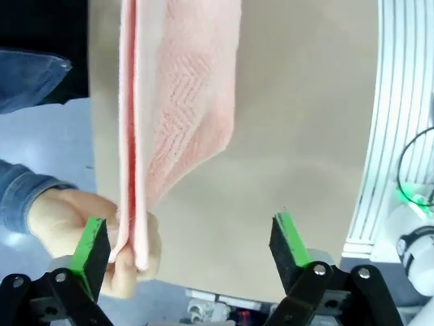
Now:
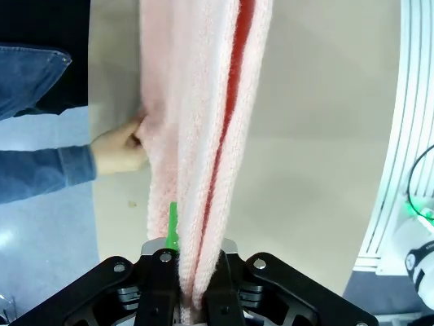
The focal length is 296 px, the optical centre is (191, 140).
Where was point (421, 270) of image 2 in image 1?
[410, 255]
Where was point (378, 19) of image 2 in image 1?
[354, 9]
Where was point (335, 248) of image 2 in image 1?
[322, 231]
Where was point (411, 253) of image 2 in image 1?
[402, 238]
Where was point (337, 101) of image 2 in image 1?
[316, 89]
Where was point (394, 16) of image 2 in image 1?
[371, 6]
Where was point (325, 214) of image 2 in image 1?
[310, 198]
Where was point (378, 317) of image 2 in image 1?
hidden
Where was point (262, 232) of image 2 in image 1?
[251, 215]
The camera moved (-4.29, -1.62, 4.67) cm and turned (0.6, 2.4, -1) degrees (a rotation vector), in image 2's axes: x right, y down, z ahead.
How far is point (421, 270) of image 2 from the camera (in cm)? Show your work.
Match in image 1: (410, 255)
Lens distortion: too large to triangulate
Depth ≈ 44.7 cm
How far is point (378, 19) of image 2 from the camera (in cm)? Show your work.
Match in image 1: (354, 9)
Lens distortion: too large to triangulate
Depth ≈ 41.0 cm
